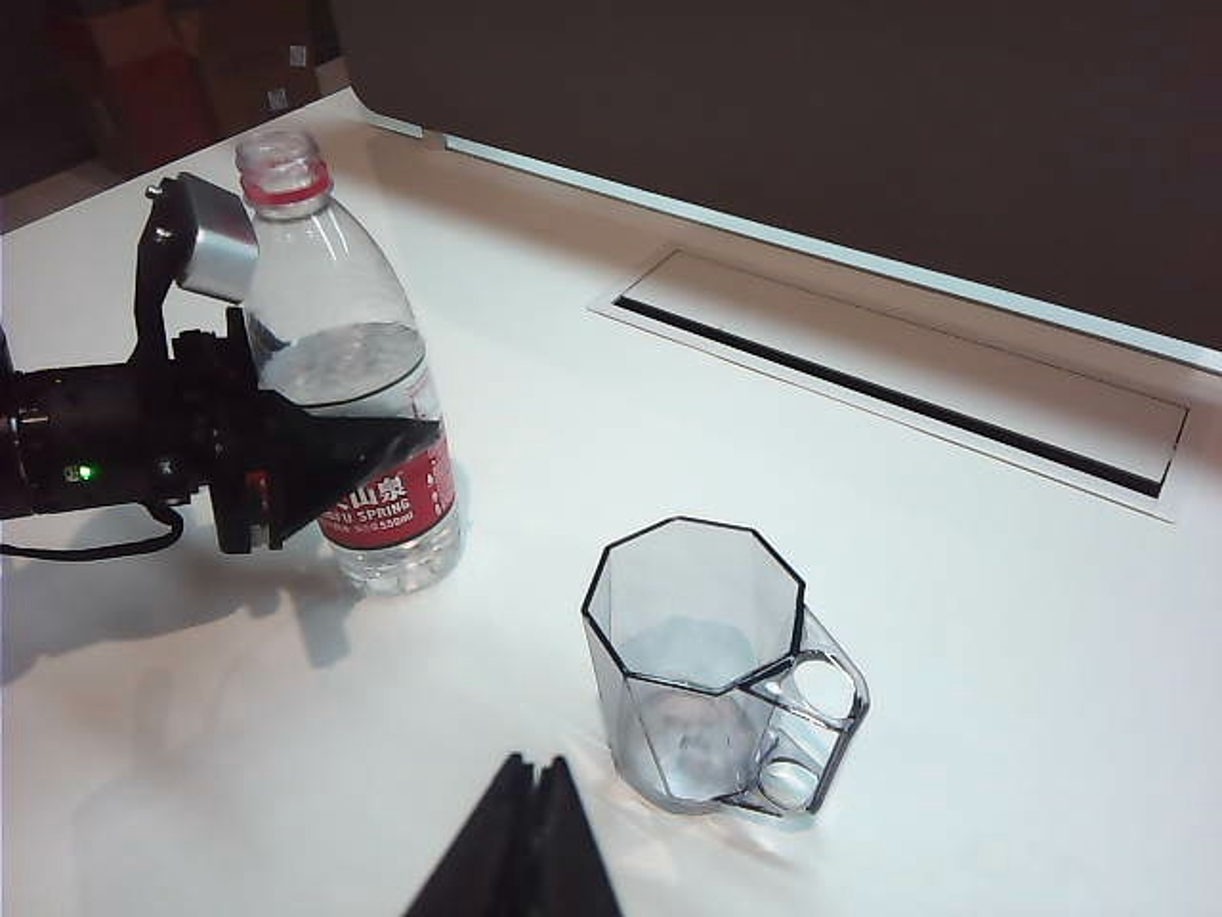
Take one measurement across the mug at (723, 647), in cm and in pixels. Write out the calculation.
True size ≈ 12.2 cm
Endpoints: (698, 520), (757, 811)
Size in the image = √((757 - 698)² + (811 - 520)²) = 297 px
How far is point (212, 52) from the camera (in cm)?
254.5
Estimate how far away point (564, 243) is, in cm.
72.3
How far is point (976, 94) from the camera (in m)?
0.542
